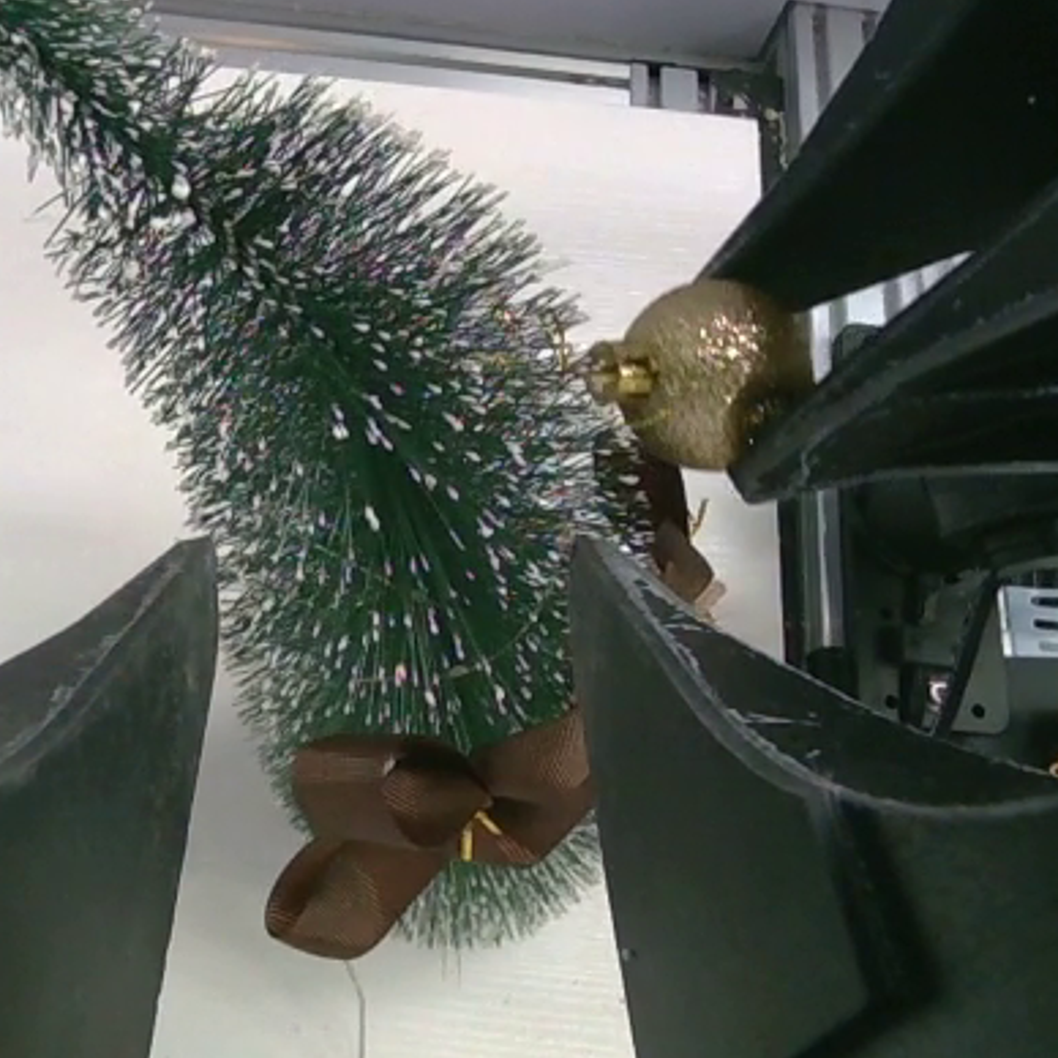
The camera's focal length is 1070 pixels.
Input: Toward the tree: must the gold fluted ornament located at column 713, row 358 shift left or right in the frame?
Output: left
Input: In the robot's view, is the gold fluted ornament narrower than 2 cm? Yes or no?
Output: no
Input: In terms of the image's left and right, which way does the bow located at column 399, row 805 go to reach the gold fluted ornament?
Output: right
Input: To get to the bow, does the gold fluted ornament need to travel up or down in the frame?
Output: down
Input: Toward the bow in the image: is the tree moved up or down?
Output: down
